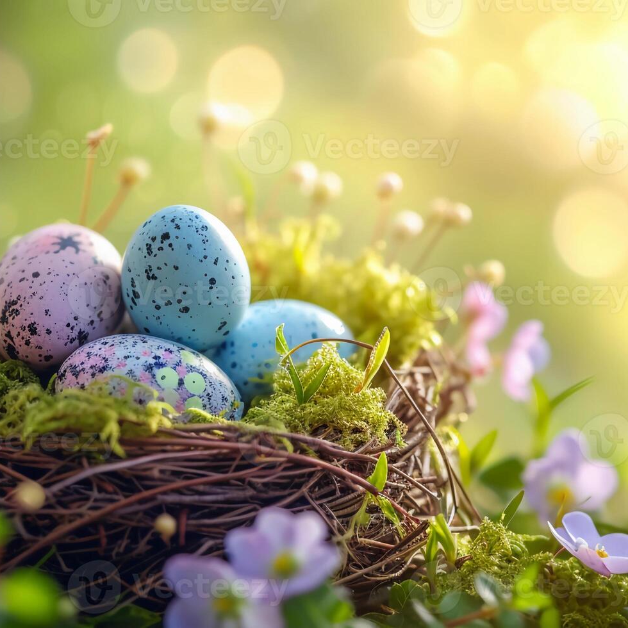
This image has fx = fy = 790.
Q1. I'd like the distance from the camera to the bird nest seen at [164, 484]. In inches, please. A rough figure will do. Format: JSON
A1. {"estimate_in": 7}

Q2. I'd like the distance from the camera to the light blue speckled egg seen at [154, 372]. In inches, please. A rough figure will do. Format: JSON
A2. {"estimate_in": 8}

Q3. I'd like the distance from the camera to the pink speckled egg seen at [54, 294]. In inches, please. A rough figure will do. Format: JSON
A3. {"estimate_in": 8}

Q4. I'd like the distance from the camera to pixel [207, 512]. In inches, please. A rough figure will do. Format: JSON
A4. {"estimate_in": 7}

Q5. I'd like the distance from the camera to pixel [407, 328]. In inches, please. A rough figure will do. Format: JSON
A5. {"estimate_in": 10}

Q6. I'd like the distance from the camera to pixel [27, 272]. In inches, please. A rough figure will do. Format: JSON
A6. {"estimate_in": 8}

